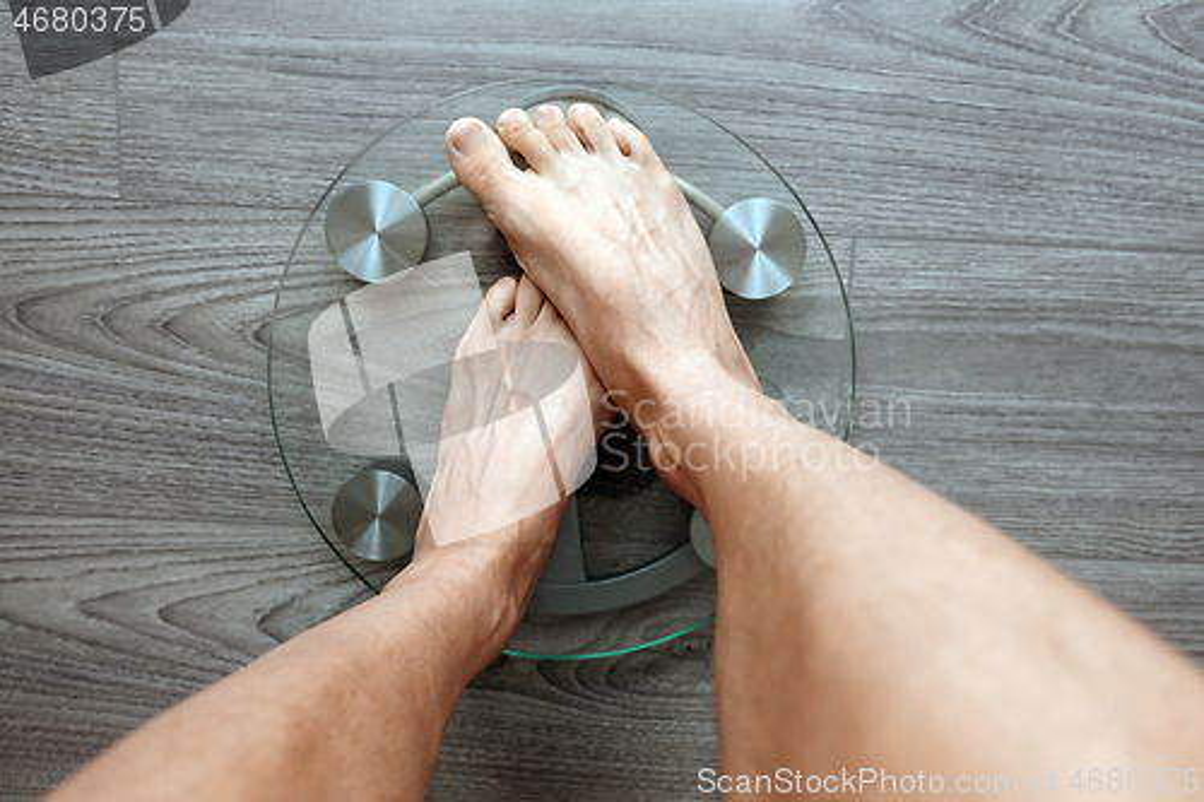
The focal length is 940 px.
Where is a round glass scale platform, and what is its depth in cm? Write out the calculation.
Location: (624, 499)
Edges: (268, 384), (851, 335)
Apparent size = sqrt((851 - 268)^2 + (384 - 335)^2) = 585 px
True size: about 32.8 cm
Distance = focal length * true size / apparent size = 940 * 32.8 / 585 = 52.7 cm
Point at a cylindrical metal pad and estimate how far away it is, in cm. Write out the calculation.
Location: (757, 249)
Edges: (754, 299), (759, 198)
Apparent size = sqrt((759 - 754)^2 + (299 - 198)^2) = 101 px
True size: about 5.6 cm
Distance = focal length * true size / apparent size = 940 * 5.6 / 101 = 52.1 cm
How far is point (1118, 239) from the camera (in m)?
0.60
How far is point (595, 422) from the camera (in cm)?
54.6
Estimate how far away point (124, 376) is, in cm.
57.4
